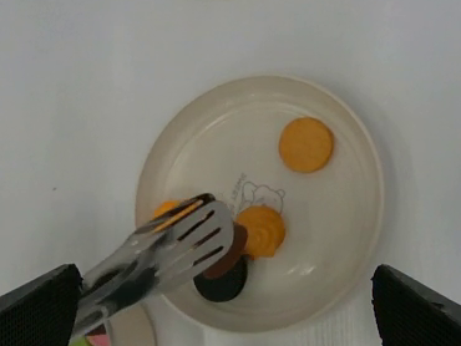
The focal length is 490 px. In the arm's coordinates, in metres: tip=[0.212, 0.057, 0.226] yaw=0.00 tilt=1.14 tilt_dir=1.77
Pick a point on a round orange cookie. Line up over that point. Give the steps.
Round orange cookie: at (307, 138)
Where the gripper would land: (343, 297)
Gap right in the image ≈ -0.022 m
Gap up in the image ≈ 0.117 m
Image right, in the arm's axes = (cos(yaw), sin(yaw)) = (cos(0.00), sin(0.00)) = (1.000, 0.000)
Image up, in the arm's axes = (-sin(yaw), cos(yaw)) = (0.000, 1.000)
Move = gap right × image right + gap up × image up = -0.022 × (1.000, 0.000) + 0.117 × (0.000, 1.000) = (-0.022, 0.117) m
New position = tip + move = (0.212, 0.057) + (-0.022, 0.117) = (0.190, 0.174) m
Distance to move = √((-0.022)² + 0.117²) = 0.119 m
Lined up before moving (within 0.02 m)? 0.119 ≥ 0.02, so no
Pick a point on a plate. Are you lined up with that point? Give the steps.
Plate: at (218, 147)
Where the gripper would land: (343, 297)
Gap right in the image ≈ -0.099 m
Gap up in the image ≈ 0.123 m
Image right, in the arm's axes = (cos(yaw), sin(yaw)) = (cos(0.00), sin(0.00)) = (1.000, 0.000)
Image up, in the arm's axes = (-sin(yaw), cos(yaw)) = (0.000, 1.000)
Move = gap right × image right + gap up × image up = -0.099 × (1.000, 0.000) + 0.123 × (0.000, 1.000) = (-0.099, 0.123) m
New position = tip + move = (0.212, 0.057) + (-0.099, 0.123) = (0.113, 0.180) m
Distance to move = √((-0.099)² + 0.123²) = 0.158 m
Lined up (within 0.02 m)? 0.158 ≥ 0.02, so no
